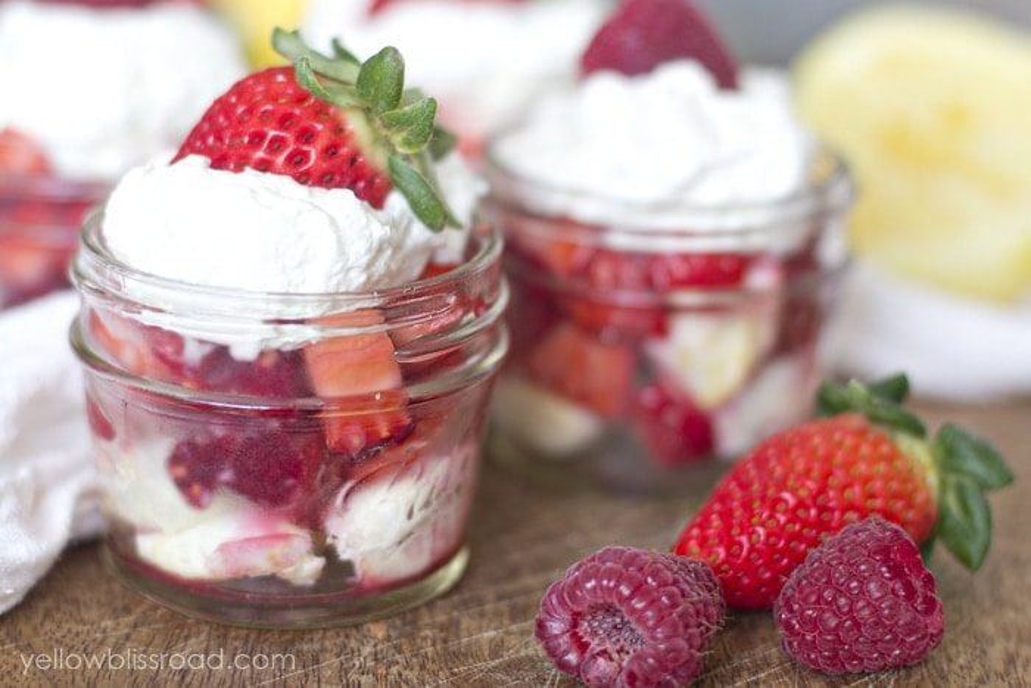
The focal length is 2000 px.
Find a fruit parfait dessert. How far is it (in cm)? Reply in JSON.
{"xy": [293, 349], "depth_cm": 30.5}
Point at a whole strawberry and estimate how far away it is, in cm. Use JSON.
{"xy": [844, 491], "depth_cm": 32.5}
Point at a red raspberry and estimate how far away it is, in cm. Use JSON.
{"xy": [860, 603], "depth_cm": 30.3}
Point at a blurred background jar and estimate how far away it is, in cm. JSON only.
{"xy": [662, 276], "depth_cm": 37.0}
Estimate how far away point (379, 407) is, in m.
0.310
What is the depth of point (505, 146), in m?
0.390
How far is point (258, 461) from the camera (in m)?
0.309
